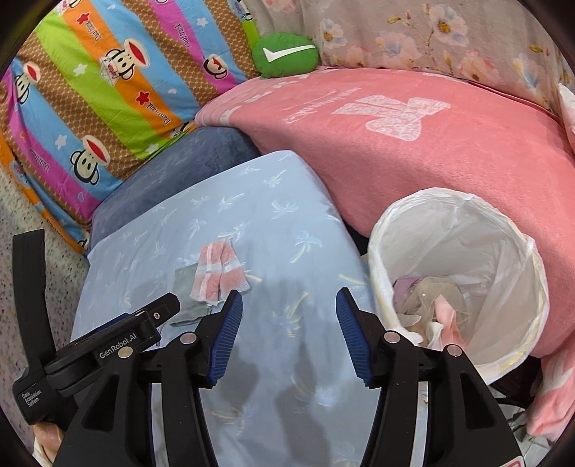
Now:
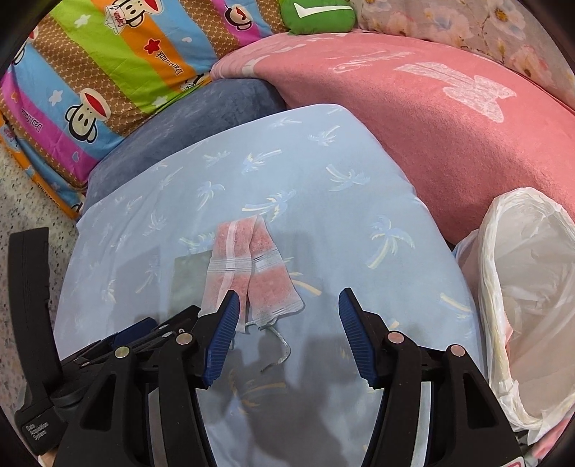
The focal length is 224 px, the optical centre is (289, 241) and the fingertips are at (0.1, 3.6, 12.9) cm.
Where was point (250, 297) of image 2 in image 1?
[220, 286]
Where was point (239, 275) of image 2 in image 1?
[214, 274]
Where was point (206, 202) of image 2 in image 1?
[194, 233]
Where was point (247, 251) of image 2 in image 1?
[218, 260]
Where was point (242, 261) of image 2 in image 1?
[216, 266]
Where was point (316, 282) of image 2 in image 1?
[259, 274]
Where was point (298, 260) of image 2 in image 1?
[249, 263]
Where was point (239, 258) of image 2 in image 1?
[214, 264]
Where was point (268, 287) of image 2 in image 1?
[231, 280]
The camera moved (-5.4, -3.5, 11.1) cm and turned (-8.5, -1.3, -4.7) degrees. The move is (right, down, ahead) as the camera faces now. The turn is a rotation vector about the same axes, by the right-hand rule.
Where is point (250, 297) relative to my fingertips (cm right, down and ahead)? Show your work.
Match in image 1: (220, 286)
Lens distortion: small
With the camera's turn undone = (220, 286) rotated by (8.5, 1.3, 4.7) degrees = (225, 247)
Disparity in y = 247 − 297 = -50 px
Pixels from centre = 247 − 241 = 6 px
Depth = (focal length × move down − pixels from centre × move ahead) ÷ disparity = (224 × (-3.5) − 6 × 11.1) ÷ (-50) = (-784 − 66.6) ÷ (-50) = -850.6 ÷ (-50) = 17.0 cm
Right of the camera ≈ -3.0 cm
Down from the camera ≈ 4.4 cm
From the fingertips = (right, down, depth) − fingertips = (-3.0, 4.4, 17.0) − (0.1, 3.6, 12.9) = (-3.1, 0.8, 4.1) cm
If I closed now, would that point be between the fingertips? no
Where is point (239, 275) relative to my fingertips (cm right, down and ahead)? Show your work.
Match in image 1: (214, 274)
Lens distortion: small
With the camera's turn undone = (214, 274) rotated by (8.5, 1.3, 4.7) degrees = (219, 235)
Disparity in y = 235 − 275 = -40 px
Pixels from centre = 235 − 241 = -6 px
Depth = (focal length × move down − pixels from centre × move ahead) ÷ disparity = (224 × (-3.5) − (-6) × 11.1) ÷ (-40) = (-784 − (-66.6)) ÷ (-40) = -717.4 ÷ (-40) = 17.9 cm
Right of the camera = (x − centre x) × depth ÷ focal length = (239 − 289) × 17.9 ÷ 224 = -4.0 cm
Down from the camera = (y − centre y) × depth ÷ focal length = (275 − 241) × 17.9 ÷ 224 = 2.7 cm
From the fingertips = (right, down, depth) − fingertips = (-4.0, 2.7, 17.9) − (0.1, 3.6, 12.9) = (-4.1, -0.9, 5.0) cm
If I closed now, would that point be between the fingertips? no
